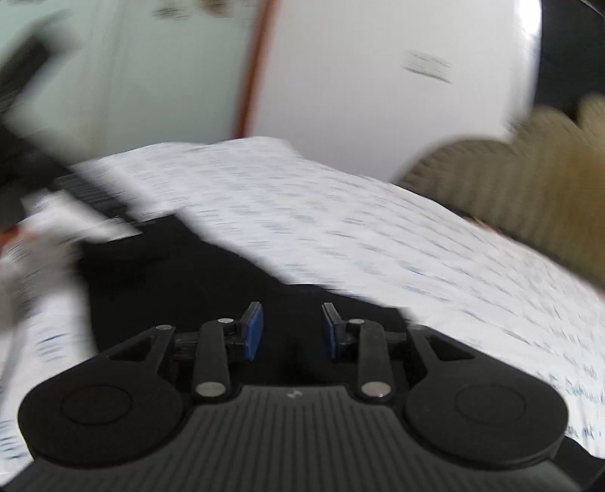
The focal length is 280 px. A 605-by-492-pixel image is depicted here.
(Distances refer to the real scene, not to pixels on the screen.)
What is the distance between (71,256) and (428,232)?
21.96 inches

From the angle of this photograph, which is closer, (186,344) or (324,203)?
(186,344)

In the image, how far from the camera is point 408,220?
1.740ft

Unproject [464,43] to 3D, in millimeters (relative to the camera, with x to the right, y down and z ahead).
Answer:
(706, -849, 815)

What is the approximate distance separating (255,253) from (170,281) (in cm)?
11.0

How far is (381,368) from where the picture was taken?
2.58 inches

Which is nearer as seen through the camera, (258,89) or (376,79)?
(376,79)

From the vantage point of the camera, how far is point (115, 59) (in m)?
0.611

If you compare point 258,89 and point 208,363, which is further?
point 258,89

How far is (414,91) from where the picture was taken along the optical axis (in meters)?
1.002

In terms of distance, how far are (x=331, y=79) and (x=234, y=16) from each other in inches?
21.48

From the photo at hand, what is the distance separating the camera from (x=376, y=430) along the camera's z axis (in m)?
0.043

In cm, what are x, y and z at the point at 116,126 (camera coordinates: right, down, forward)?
(-61.2, -39.5, 74.8)

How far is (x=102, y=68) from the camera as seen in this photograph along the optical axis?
587 mm

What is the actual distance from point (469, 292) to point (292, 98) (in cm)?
122.5

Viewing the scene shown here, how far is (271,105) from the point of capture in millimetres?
1304

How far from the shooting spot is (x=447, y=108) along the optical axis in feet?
3.153
